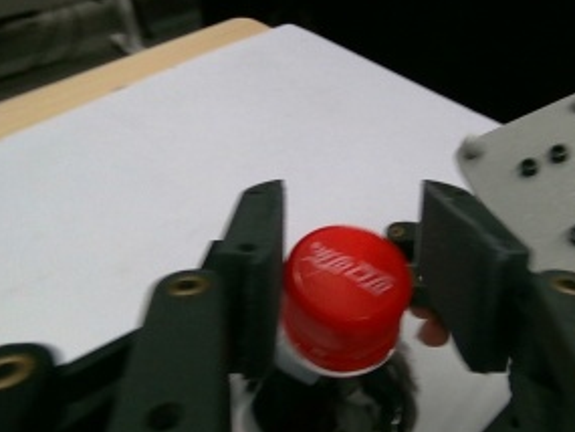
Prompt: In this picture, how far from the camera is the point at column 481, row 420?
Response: 10.5 in from the camera.

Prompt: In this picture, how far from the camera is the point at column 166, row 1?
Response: 78.5 in from the camera.

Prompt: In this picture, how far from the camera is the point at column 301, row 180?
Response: 16.0 in from the camera.

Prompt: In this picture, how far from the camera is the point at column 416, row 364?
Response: 11.5 in from the camera.

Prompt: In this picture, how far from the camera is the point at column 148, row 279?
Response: 13.2 in from the camera.

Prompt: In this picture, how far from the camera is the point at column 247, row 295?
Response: 3.2 in from the camera.

